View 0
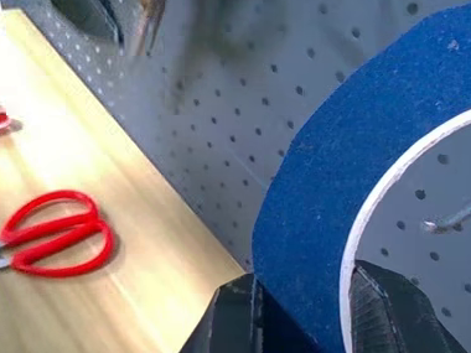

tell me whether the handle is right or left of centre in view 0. left
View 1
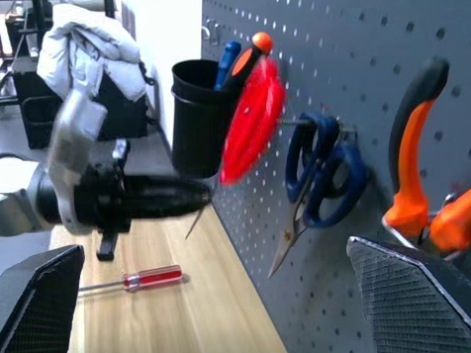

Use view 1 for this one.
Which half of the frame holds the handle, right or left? right
